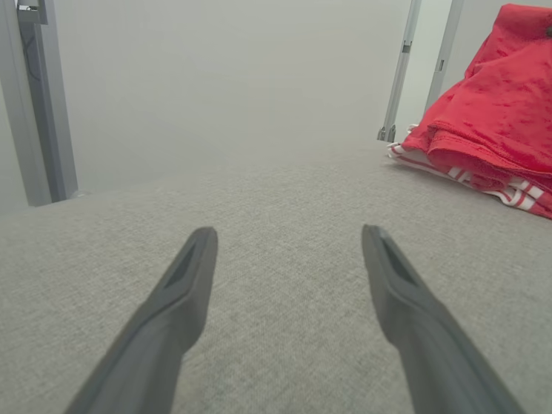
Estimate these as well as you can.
Q: How far is the spot at pixel column 194, row 219 from me, looking through this camera? I need it in mm. Digits only.
A: 240
Q: Measure how far the spot at pixel column 495, row 310 and the spot at pixel column 324, row 239 are from each other. I need it in mm. Digits only.
A: 104
Q: I'm wondering how far the spot at pixel column 37, row 215 is from the spot at pixel column 274, row 379. I need it in mm. Digits only.
A: 190
Q: Quick one: depth of the spot at pixel column 298, row 255? I need it in mm. Digits only.
A: 209
Q: Is the spot at pixel column 513, row 329 nearer the camera than the spot at pixel column 37, row 215, or is it the reverse?
A: spot at pixel column 513, row 329
Q: Estimate depth: the spot at pixel column 274, row 379. I need it in mm. Digits only.
A: 130
